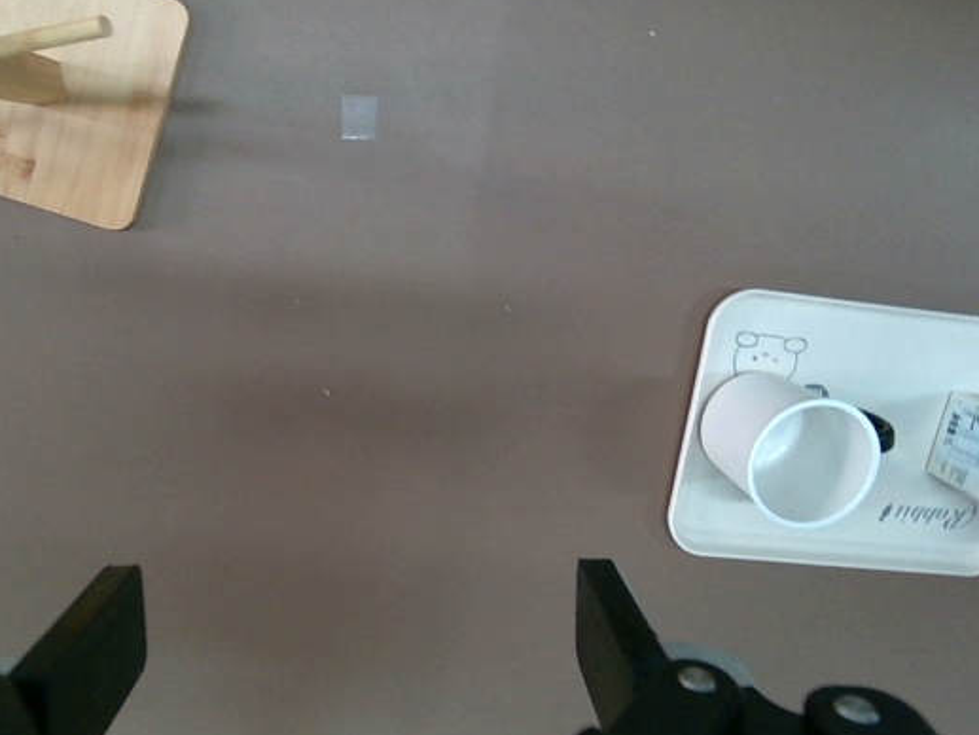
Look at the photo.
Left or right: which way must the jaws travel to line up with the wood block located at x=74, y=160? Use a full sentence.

From the hand's current position, the wood block located at x=74, y=160 is to the left.

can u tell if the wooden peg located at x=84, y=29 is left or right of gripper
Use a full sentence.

Relative to the gripper, the wooden peg located at x=84, y=29 is on the left.

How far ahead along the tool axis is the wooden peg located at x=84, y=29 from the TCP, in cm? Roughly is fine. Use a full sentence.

Looking down the gripper's axis, the fingertips are behind the wooden peg located at x=84, y=29 by 16cm.

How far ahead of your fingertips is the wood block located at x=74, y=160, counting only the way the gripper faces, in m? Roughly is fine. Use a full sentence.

Projected onto the approach axis, the distance from the fingertips to the wood block located at x=74, y=160 comes to 0.34m.

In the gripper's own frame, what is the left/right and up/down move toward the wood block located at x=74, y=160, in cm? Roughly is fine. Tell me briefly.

Move 22cm left and 13cm up.

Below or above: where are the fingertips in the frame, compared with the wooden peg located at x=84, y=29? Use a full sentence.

In the frame, the fingertips are below the wooden peg located at x=84, y=29.

